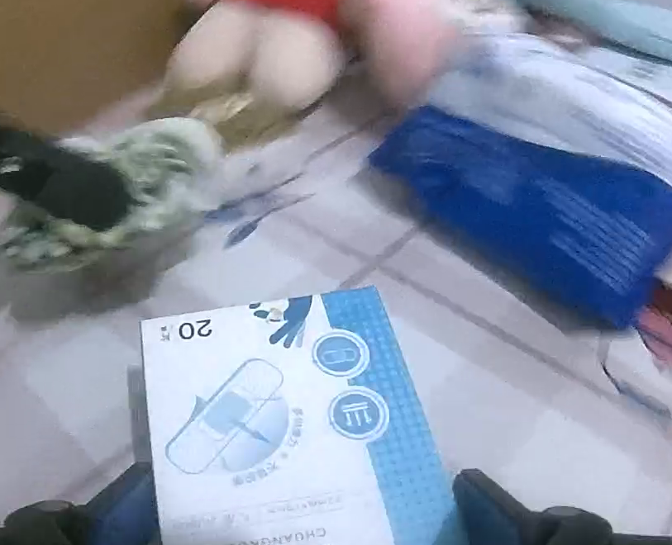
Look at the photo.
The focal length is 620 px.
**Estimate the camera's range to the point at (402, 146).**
Estimated at 277 mm.

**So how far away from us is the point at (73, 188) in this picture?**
The point at (73, 188) sits about 197 mm away.

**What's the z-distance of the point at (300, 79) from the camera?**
It's roughly 342 mm from the lens.

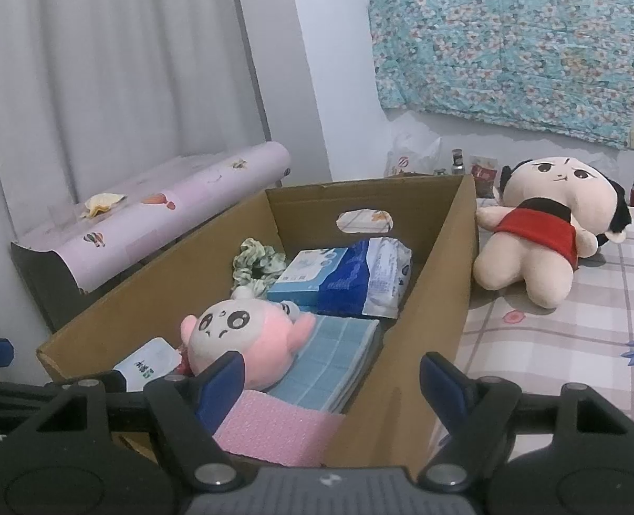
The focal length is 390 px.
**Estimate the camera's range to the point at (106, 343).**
Estimated at 376 mm.

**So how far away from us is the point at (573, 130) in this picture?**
The point at (573, 130) sits about 1374 mm away.

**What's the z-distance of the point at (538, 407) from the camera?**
It's roughly 81 mm from the lens.

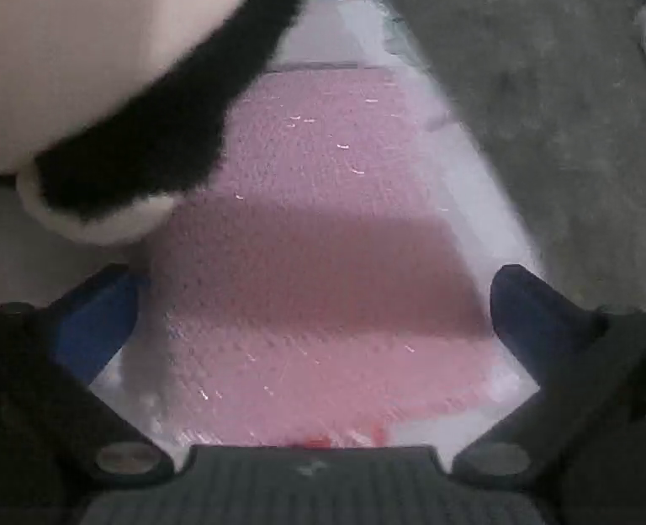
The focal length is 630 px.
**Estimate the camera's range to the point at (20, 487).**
Estimated at 54 mm.

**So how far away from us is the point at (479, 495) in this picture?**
The point at (479, 495) sits about 58 mm away.

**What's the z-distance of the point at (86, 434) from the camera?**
It's roughly 65 mm from the lens.

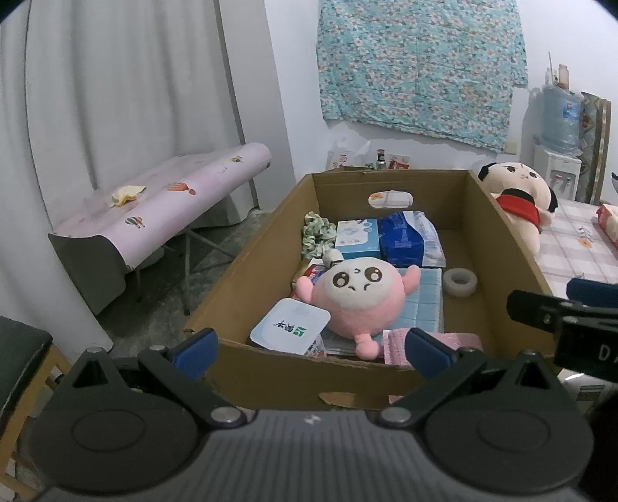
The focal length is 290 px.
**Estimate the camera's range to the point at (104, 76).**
Estimated at 791 mm.

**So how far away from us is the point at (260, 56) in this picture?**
The point at (260, 56) sits about 1162 mm away.

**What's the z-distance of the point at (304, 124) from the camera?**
It's roughly 1531 mm from the lens.

